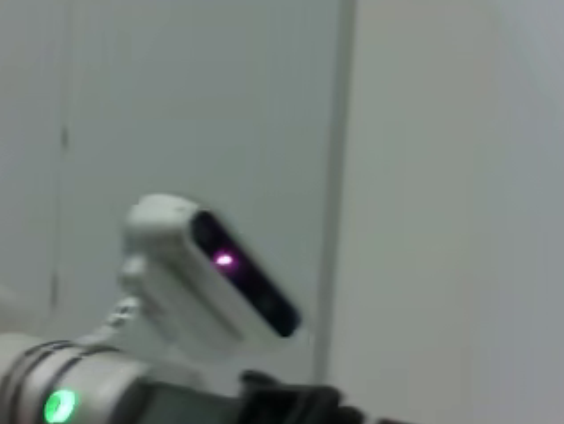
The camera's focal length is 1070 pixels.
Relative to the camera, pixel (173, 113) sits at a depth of 1.54 metres.
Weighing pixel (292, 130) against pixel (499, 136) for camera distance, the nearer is pixel (499, 136).
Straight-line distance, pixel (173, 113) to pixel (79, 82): 0.14 metres.
